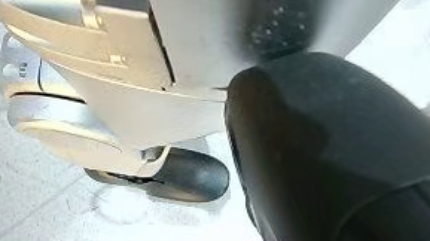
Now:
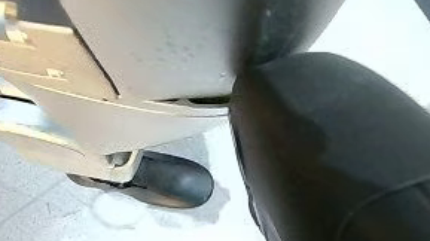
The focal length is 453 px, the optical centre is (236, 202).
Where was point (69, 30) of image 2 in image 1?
[144, 15]
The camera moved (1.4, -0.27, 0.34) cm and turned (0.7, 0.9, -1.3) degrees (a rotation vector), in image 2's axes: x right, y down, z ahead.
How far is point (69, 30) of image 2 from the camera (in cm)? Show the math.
In image 1: (144, 15)
Lens distortion: small
Corrected for the turn = (144, 15) rotated by (-0.7, -0.9, 1.3) degrees = (141, 19)
Disparity in x = 141 - 69 = 72 px
Pixels from centre = 141 - 236 = -95 px
Depth = (focal length * move right - pixels from centre * move ahead) / disparity = (453 * 1.4 - (-95) * 0.34) / 72 = (634.2 - (-32.3)) / 72 = 666.5 / 72 = 9.3 cm
